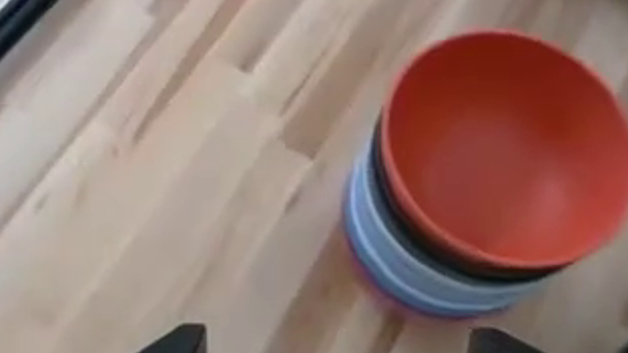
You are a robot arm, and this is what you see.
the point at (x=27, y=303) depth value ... 19 in
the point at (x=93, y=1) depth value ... 24 in
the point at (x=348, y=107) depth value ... 24 in
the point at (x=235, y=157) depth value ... 22 in
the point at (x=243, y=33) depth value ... 24 in
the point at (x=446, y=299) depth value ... 16 in
